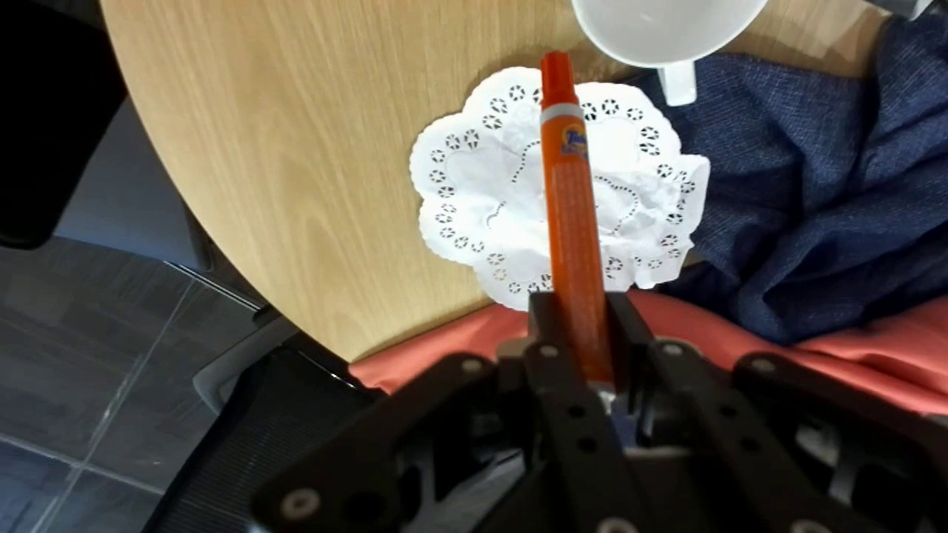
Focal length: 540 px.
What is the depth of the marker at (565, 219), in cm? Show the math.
Real span ≈ 1.4 cm
Edge pixels: (549, 221), (595, 216)
Span in the image = √((595 - 549)² + (221 - 216)²) = 46 px
Distance from the camera = focal length · real span / span in the image = 540 · 1.4 / 46 = 16.4 cm
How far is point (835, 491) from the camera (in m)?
0.104
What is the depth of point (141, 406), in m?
1.940
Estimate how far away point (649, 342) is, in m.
0.134
